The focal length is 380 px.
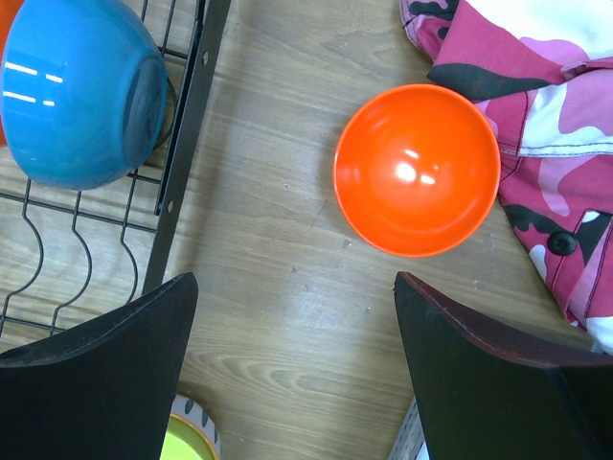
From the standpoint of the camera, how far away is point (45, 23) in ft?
0.546

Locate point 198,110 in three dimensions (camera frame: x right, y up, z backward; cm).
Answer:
(-7.4, 8.1, -25.2)

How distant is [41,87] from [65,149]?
1.18 inches

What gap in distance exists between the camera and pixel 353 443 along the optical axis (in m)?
0.335

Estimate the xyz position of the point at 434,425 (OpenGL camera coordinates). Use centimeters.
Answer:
(3.4, -5.3, -10.3)

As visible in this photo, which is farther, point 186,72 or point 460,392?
point 186,72

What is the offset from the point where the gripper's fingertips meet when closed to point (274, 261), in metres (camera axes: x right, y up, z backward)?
(-0.022, -0.004, -0.158)

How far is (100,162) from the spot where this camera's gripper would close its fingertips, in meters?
0.133

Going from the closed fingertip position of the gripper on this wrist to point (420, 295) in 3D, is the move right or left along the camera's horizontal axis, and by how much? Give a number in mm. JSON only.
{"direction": "right", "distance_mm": 40}

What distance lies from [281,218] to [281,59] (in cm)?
12.1

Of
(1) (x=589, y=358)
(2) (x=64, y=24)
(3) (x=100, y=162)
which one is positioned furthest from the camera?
(3) (x=100, y=162)

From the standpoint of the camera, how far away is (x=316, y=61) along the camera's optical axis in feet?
0.937

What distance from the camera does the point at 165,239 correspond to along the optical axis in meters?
0.256

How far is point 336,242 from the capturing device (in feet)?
1.008

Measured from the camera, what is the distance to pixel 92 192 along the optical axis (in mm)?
290

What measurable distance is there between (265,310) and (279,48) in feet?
0.678

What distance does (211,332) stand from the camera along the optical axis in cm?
31.2

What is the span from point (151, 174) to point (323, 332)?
0.187 metres

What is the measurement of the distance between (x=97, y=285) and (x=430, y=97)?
0.288 meters

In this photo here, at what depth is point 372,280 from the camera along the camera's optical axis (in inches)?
12.36

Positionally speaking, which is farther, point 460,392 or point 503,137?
point 503,137

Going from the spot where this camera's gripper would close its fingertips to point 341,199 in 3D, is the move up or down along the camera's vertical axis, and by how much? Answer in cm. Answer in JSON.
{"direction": "up", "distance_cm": 4.1}

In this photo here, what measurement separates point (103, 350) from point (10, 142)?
152mm

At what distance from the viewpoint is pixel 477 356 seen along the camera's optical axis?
0.248ft

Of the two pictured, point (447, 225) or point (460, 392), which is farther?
point (447, 225)

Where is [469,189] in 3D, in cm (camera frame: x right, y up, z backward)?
(11.2, 3.0, -26.1)

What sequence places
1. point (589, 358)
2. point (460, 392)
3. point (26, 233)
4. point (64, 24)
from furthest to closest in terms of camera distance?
1. point (26, 233)
2. point (64, 24)
3. point (460, 392)
4. point (589, 358)
